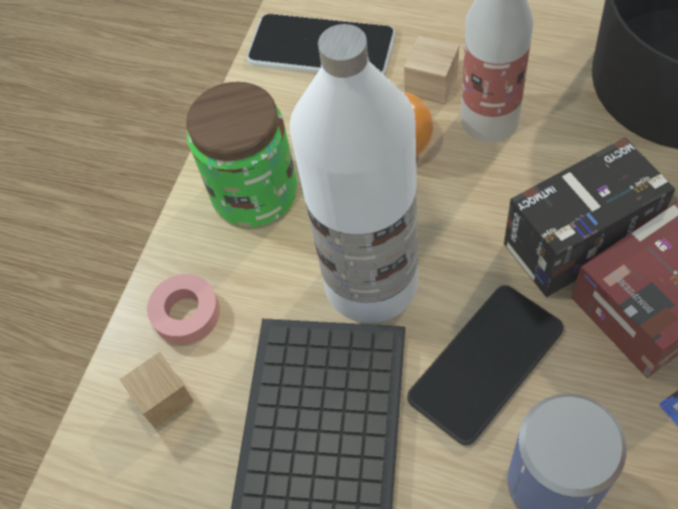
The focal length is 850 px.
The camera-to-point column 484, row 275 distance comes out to 786 mm.
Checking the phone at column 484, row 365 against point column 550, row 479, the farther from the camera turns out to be the phone at column 484, row 365.
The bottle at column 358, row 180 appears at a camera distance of 578 mm.
